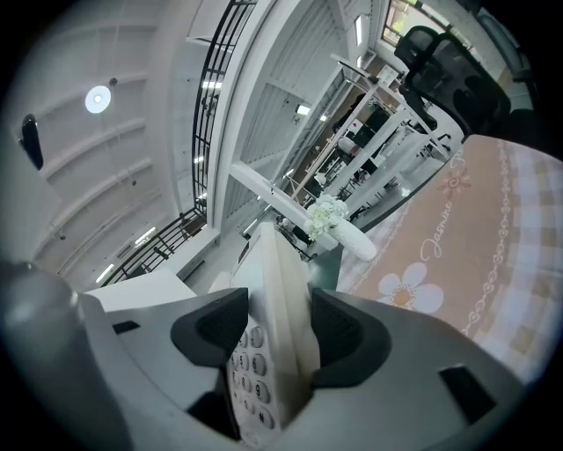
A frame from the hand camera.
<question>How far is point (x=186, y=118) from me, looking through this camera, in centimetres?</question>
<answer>343.1 cm</answer>
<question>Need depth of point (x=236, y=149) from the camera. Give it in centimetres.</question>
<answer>196.2 cm</answer>
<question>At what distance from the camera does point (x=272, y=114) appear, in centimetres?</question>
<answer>234.7 cm</answer>
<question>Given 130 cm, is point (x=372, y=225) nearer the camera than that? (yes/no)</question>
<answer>No</answer>
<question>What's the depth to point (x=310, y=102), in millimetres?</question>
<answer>2654 mm</answer>
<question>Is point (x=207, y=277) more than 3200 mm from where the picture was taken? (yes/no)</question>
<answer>Yes</answer>
